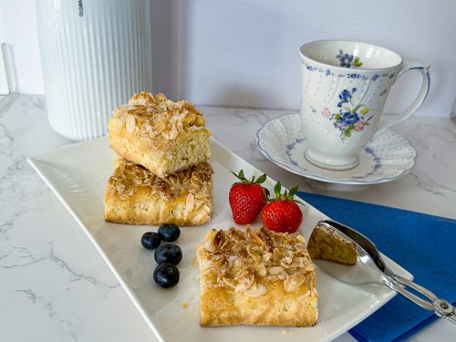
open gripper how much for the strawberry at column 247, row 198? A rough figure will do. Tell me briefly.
0.03 m or so.
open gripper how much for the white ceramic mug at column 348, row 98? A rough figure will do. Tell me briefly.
0.11 m or so.
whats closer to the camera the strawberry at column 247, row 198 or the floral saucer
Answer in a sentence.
The strawberry is closest.
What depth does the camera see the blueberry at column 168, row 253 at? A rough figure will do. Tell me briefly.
0.47 m, roughly.
